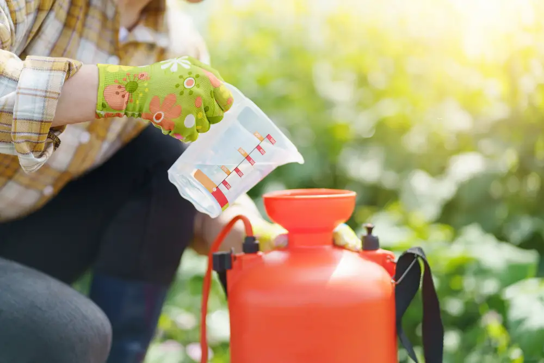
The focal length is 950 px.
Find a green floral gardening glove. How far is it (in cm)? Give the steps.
Position in the image: (165, 96)
Opposite edges: (98, 88), (231, 102)
Size in pixels = √((231 − 98)² + (102 − 88)²) = 134 px
True size ≈ 15.5 cm
Depth = focal length × true size / size in pixels = 950 × 15.5 / 134 = 109.9 cm
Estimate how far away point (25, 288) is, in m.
1.174
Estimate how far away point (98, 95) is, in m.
1.092
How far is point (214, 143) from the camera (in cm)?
120.1
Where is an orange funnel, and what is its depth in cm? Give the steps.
Position in the image: (309, 214)
Opposite edges: (268, 215), (352, 211)
Size in pixels = √((352 − 268)² + (215 − 211)²) = 84 px
True size ≈ 10.9 cm
Depth = focal length × true size / size in pixels = 950 × 10.9 / 84 = 123.3 cm
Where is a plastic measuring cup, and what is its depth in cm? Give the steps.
Position in the image: (231, 158)
Opposite edges: (182, 196), (273, 124)
Size in pixels = √((273 − 182)² + (196 − 124)²) = 116 px
True size ≈ 14.6 cm
Depth = focal length × true size / size in pixels = 950 × 14.6 / 116 = 119.6 cm
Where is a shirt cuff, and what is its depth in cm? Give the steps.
Position in the image: (38, 109)
Opposite edges: (26, 172), (49, 57)
Size in pixels = √((49 − 26)² + (172 − 57)²) = 117 px
True size ≈ 13.2 cm
Depth = focal length × true size / size in pixels = 950 × 13.2 / 117 = 107.2 cm
